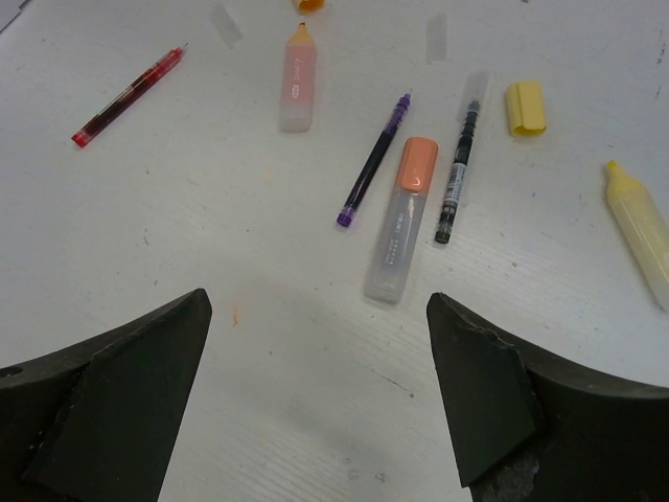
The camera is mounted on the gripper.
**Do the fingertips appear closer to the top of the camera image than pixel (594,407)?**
yes

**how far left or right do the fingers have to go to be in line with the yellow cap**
right 13.8 cm

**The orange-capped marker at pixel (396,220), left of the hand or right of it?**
right

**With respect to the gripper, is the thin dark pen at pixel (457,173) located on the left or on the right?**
right

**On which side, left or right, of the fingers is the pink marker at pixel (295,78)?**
left

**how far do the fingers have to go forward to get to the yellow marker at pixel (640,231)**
9.2 cm

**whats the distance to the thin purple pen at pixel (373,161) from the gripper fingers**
16.6 cm

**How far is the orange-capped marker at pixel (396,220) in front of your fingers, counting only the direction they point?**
10.5 cm

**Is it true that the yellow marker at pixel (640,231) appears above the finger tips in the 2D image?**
yes

